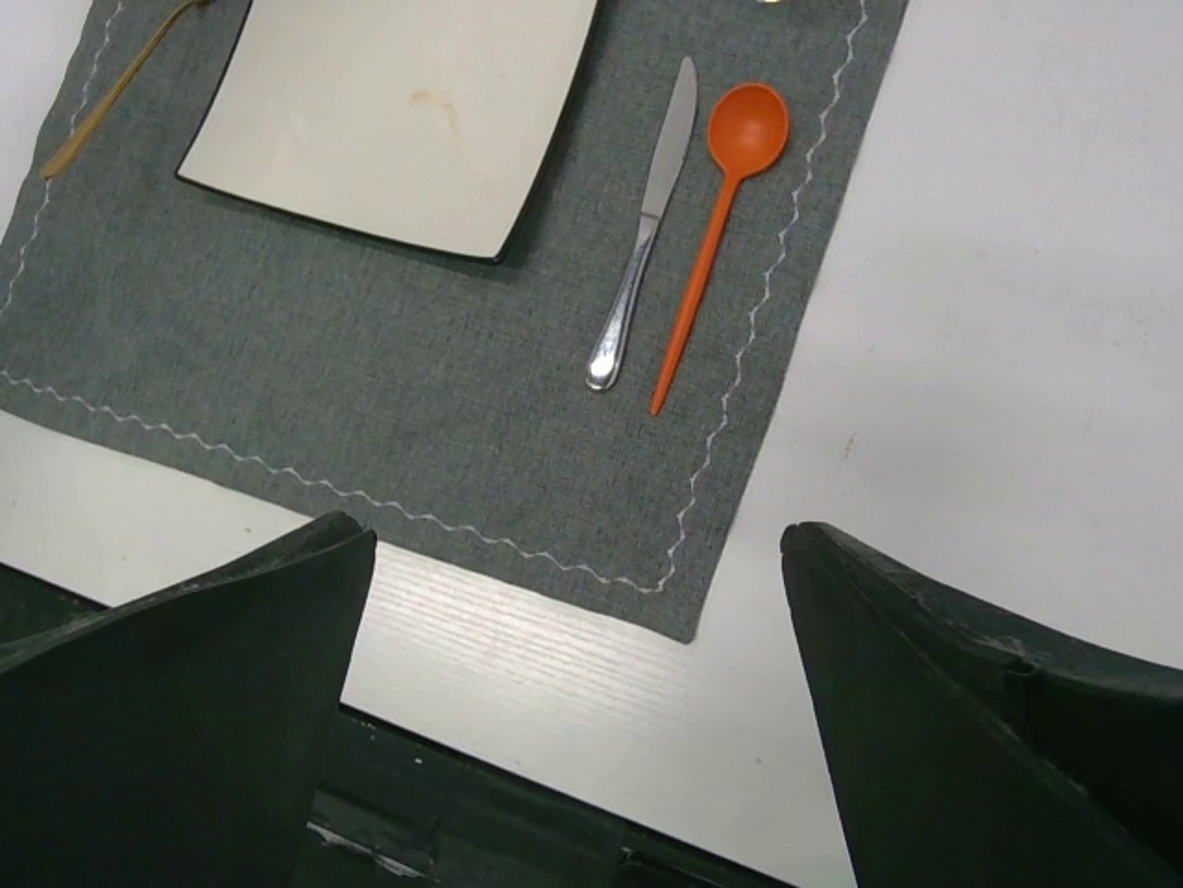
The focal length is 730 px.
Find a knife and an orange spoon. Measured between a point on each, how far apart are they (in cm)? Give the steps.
Knife: at (605, 359), depth: about 38.1 cm
Orange spoon: at (749, 119), depth: about 37.1 cm
Difference across the image: about 14.3 cm
Depth difference = 38.1 - 37.1 = 1.0 cm
Straight-line distance = sqrt(difference across the image^2 + depth difference^2) = sqrt(14.3^2 + 1.0^2) = 14.3 cm
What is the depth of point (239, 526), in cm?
41.5
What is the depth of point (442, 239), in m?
0.385
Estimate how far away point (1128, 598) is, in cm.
32.8
